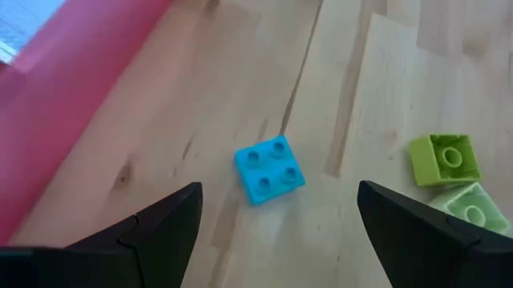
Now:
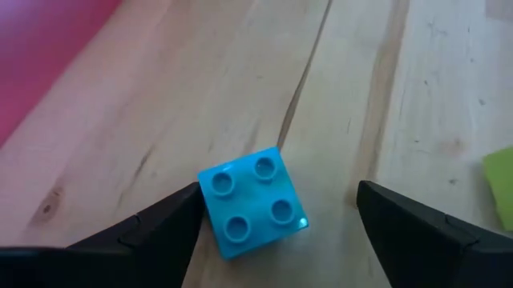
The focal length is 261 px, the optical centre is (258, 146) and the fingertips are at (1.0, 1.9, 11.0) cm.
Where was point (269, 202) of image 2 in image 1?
[282, 169]
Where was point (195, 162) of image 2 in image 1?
[225, 147]
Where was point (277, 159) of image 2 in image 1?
[285, 143]
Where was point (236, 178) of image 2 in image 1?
[261, 155]
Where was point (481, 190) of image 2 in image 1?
[406, 163]
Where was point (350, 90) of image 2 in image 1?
[327, 97]
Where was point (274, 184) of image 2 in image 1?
[284, 158]
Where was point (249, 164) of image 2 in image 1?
[269, 146]
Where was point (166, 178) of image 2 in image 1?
[206, 157]
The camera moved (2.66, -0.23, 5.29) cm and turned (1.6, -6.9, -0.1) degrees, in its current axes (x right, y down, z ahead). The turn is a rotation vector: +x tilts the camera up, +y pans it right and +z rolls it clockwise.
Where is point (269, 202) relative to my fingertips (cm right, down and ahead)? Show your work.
Same point in image 1: (282, 169)
Lens distortion: small
Corrected for the turn = (282, 169) rotated by (-1.6, 6.9, 0.1) degrees = (314, 177)
Shift in x = 314 − 269 = 45 px
Pixels from centre = 314 − 258 = 56 px
Depth = (focal length × move right − pixels from centre × move ahead) / shift = (261 × 2.66 − 56 × 5.29) / 45 = (694.26 − 296.24) / 45 = 398.02 / 45 = 8.8 cm
Right of the camera = (x − centre x) × depth / focal length = (269 − 258) × 8.8 / 261 = 0.4 cm
Down from the camera = (y − centre y) × depth / focal length = (202 − 146) × 8.8 / 261 = 1.9 cm
From the fingertips = (right, down, depth) − fingertips = (0.4, 1.9, 8.8) − (1.0, 1.9, 11.0) = (-0.6, 0.0, -2.2) cm
Between the fingers? yes
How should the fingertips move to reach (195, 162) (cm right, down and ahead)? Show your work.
Same point in image 1: (225, 147)
Lens distortion: small
Corrected for the turn = (225, 147) rotated by (-1.6, 6.9, 0.1) degrees = (257, 154)
Shift in x = 257 − 195 = 62 px
Pixels from centre = 257 − 258 = -1 px
Depth = (focal length × move right − pixels from centre × move ahead) / shift = (261 × 2.66 − (-1) × 5.29) / 62 = (694.26 − (-5.29)) / 62 = 699.55 / 62 = 11.3 cm
Right of the camera = (x − centre x) × depth / focal length = (195 − 258) × 11.3 / 261 = -2.7 cm
Down from the camera = (y − centre y) × depth / focal length = (162 − 146) × 11.3 / 261 = 0.7 cm
From the fingertips = (right, down, depth) − fingertips = (-2.7, 0.7, 11.3) − (1.0, 1.9, 11.0) = (-3.7, -1.2, 0.3) cm
Between the fingers? maybe
